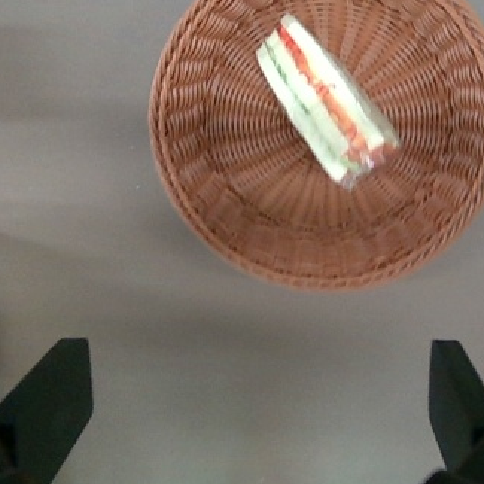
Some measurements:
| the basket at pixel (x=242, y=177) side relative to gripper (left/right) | left |
